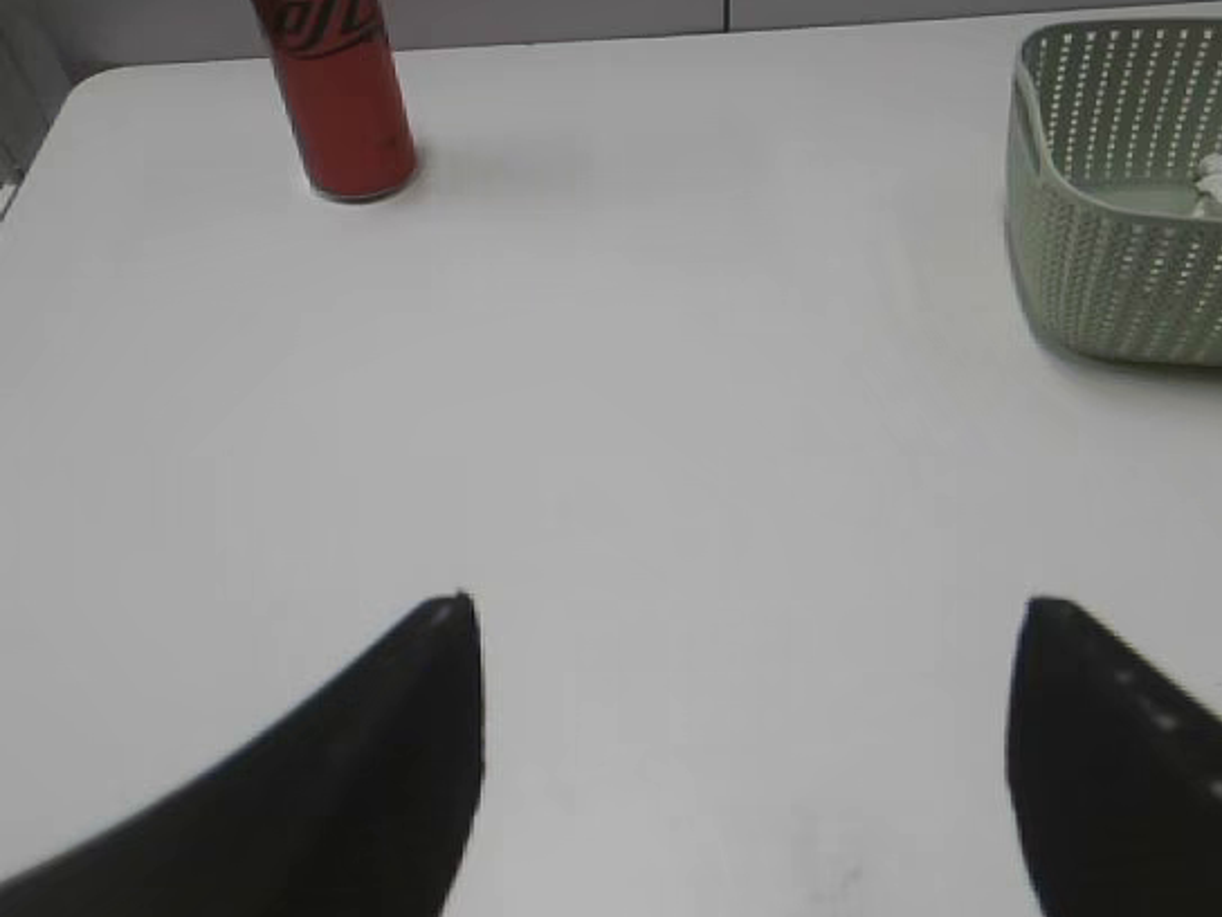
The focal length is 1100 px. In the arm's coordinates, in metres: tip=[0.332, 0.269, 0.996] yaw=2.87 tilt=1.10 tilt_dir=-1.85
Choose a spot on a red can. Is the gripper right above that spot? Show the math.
Red can: pixel (320, 39)
Going straight down, the gripper lands: below the picture
Offset right in the picture ≈ -0.176 m
Offset up in the picture ≈ 0.375 m
Picture right, in the arm's axes = (cos(yaw), sin(yaw)) = (cos(2.87), sin(2.87)) = (-0.963, 0.268)
Picture up, in the arm's axes = (-sin(yaw), cos(yaw)) = (-0.268, -0.963)
Move = offset right * picture right + offset up * picture up = -0.176 * (-0.963, 0.268) + 0.375 * (-0.268, -0.963) = (0.069, -0.408) m
Target = tip + move = (0.332, 0.269) + (0.069, -0.408) = (0.401, -0.139) m
Length of the move = sqrt(0.069^2 + (-0.408)^2) = 0.414 m
Lined up (within 0.02 m)? 0.414 >= 0.02, so no
